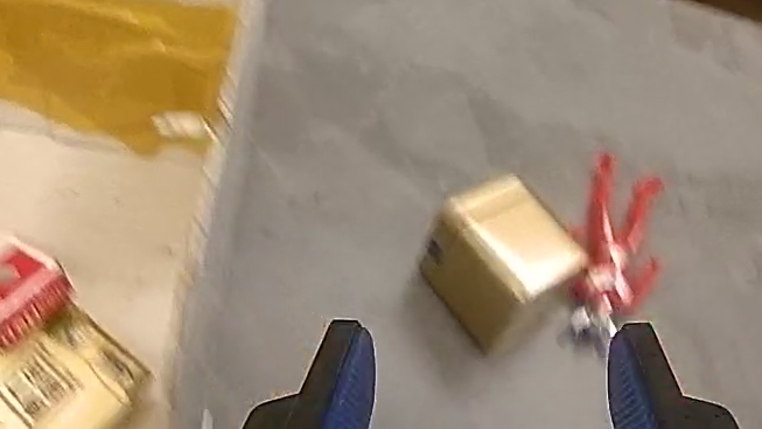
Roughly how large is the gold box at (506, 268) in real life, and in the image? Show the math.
True size: about 5.7 cm
Endpoints: (447, 201), (539, 306)
Apparent size = sqrt((539 - 447)^2 + (306 - 201)^2) = 140 px
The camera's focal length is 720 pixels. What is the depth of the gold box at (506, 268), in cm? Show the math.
Depth = focal length * true size / apparent size = 720 * 5.7 / 140 = 29.3 cm
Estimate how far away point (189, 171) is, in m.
0.311
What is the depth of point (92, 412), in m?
0.201
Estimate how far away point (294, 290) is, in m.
0.293
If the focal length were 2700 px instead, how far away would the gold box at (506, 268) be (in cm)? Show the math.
Depth = focal length * true size / apparent size = 2700 * 5.7 / 140 = 109.9 cm
